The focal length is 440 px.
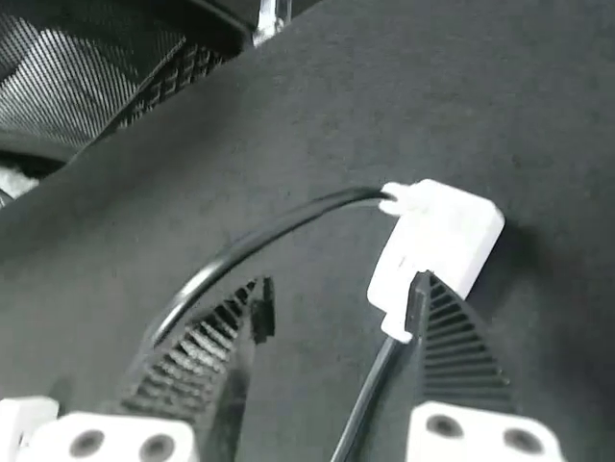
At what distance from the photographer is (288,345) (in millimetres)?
205

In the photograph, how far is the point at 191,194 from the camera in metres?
0.269

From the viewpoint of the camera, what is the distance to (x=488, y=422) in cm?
7.8

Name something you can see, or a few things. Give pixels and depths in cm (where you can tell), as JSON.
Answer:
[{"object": "black cable", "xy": [258, 242]}, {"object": "white outlet socket", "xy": [437, 242], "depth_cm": 16.5}]

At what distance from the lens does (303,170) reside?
0.734 feet

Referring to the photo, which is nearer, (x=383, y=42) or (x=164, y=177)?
(x=383, y=42)

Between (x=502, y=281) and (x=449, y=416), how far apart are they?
0.096 metres

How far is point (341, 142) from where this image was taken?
21.4 cm

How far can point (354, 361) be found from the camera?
7.30 inches

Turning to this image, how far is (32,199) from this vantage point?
393 millimetres

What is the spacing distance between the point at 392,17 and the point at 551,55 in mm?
78

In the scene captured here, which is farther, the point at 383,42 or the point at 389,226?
the point at 383,42

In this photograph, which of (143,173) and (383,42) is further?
(143,173)

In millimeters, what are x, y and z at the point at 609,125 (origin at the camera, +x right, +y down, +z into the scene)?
(107, -35, 152)

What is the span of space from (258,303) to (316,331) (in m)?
0.084

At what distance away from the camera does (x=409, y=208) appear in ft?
0.558

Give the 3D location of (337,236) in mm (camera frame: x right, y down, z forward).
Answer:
(17, 5, 203)

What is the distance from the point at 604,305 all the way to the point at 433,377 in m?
0.087
